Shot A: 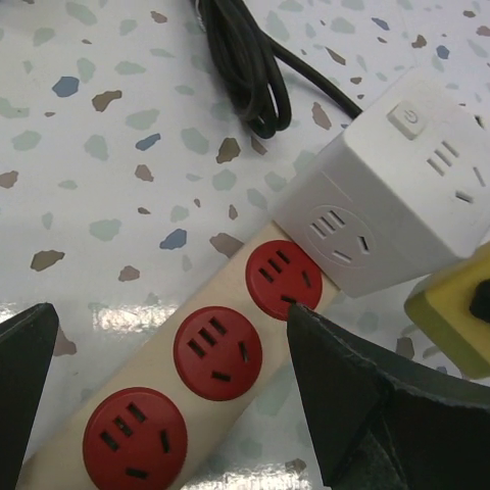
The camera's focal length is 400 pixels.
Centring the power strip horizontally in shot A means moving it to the right.
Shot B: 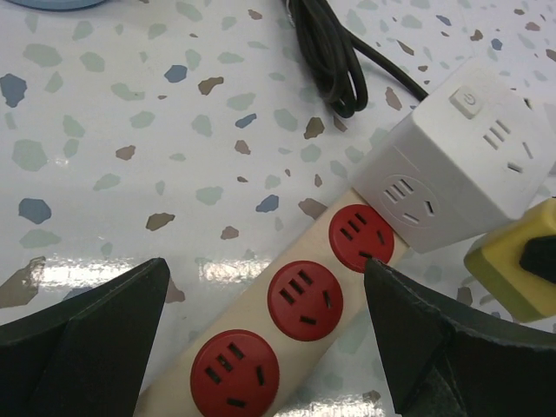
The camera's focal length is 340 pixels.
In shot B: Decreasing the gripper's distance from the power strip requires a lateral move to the left.
